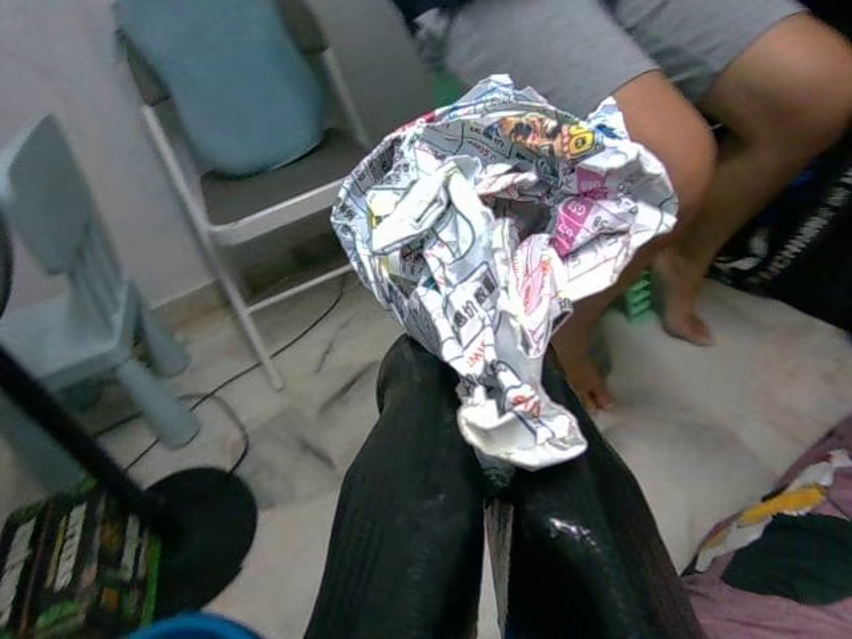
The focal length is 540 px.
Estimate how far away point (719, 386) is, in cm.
93.8
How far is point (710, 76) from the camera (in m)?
0.681
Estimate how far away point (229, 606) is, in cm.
85.1
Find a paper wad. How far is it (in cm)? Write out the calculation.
Position in the image: (503, 207)
Endpoints: (417, 338), (666, 175)
Size in pixels = sqrt((666 - 417)^2 + (338 - 175)^2) = 298 px
Real size: about 4.7 cm
Distance = focal length * real size / size in pixels = 540 * 4.7 / 298 = 8.5 cm
